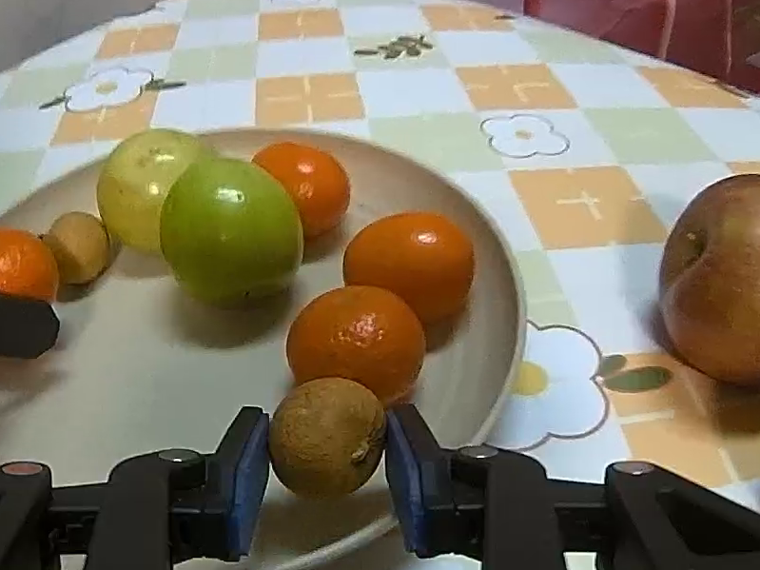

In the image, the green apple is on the left.
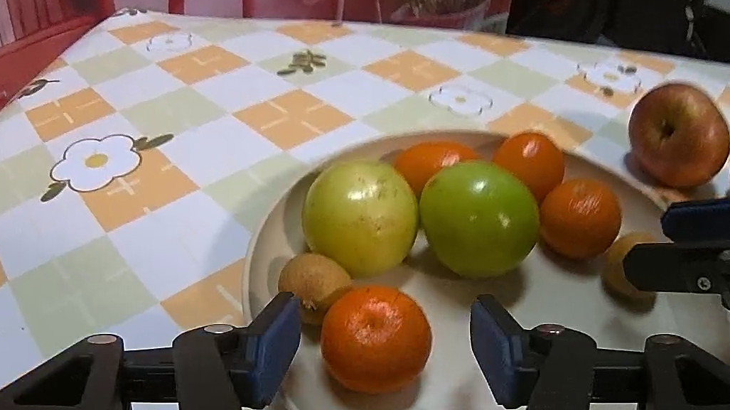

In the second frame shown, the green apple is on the right.
